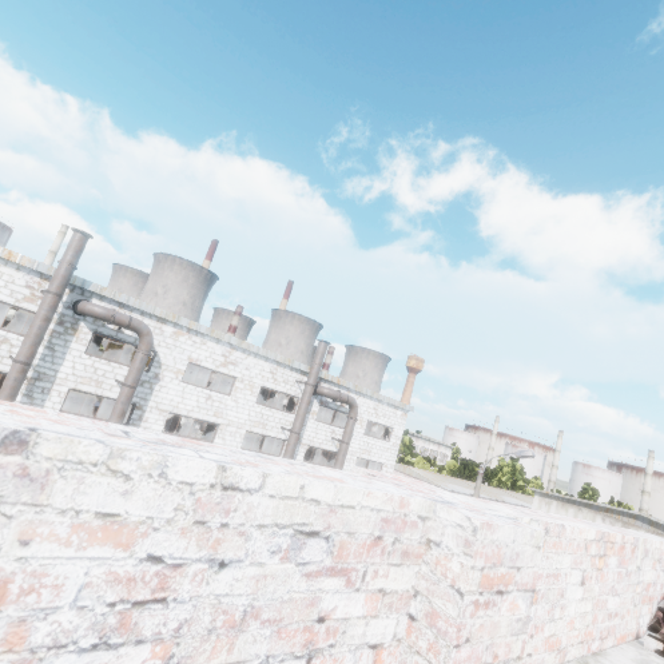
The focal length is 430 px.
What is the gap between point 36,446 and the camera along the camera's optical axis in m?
0.88

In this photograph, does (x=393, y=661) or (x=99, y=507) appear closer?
(x=99, y=507)

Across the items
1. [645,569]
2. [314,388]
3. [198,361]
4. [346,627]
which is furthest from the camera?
[314,388]

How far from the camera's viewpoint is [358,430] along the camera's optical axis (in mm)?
29005

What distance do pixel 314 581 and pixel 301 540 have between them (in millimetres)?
162

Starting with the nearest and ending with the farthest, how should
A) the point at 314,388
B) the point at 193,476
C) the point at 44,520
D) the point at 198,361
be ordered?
1. the point at 44,520
2. the point at 193,476
3. the point at 198,361
4. the point at 314,388

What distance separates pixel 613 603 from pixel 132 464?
12.6 feet

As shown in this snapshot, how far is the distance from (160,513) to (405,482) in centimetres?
137

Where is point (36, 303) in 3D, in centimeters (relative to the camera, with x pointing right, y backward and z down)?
(-1186, -1685, -112)

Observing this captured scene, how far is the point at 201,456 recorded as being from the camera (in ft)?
3.87

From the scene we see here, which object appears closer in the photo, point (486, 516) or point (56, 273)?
point (486, 516)

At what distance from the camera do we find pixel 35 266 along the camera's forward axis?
16515 mm

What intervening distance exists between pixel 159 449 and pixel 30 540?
0.31m

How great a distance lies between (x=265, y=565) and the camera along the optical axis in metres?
1.26

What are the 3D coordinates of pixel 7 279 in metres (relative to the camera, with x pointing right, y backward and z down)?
(-12.56, -16.18, -2.00)

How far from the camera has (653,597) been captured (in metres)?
4.02

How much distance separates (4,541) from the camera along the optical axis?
2.81ft

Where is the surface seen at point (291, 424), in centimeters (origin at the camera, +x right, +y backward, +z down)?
(-240, -2539, 543)

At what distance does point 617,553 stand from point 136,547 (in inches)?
144

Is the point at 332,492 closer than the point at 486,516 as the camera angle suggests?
Yes

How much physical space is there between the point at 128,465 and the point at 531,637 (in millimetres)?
2503

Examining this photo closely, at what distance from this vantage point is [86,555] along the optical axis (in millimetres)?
955

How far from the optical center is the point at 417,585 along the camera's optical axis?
1.73 metres
